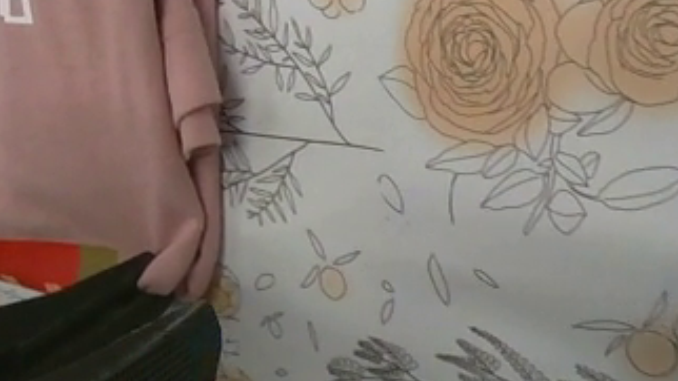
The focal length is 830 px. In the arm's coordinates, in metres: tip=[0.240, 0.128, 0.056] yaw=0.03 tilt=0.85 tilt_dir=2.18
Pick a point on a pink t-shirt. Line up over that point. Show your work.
Pink t-shirt: at (3, 89)
Going straight down, the gripper lands at: (562, 264)
Error right in the picture ≈ -0.157 m
Error up in the picture ≈ 0.038 m
Picture right, in the arm's axes = (cos(yaw), sin(yaw)) = (cos(0.03), sin(0.03)) = (1.000, 0.030)
Picture up, in the arm's axes = (-sin(yaw), cos(yaw)) = (-0.030, 1.000)
Move = error right * picture right + error up * picture up = -0.157 * (1.000, 0.030) + 0.038 * (-0.030, 1.000) = (-0.158, 0.033) m
Goal = tip + move = (0.240, 0.128) + (-0.158, 0.033) = (0.082, 0.161) m
Distance to move = sqrt((-0.158)^2 + 0.033^2) = 0.161 m
Lined up to begin with (within 0.02 m)? 0.161 >= 0.02, so no
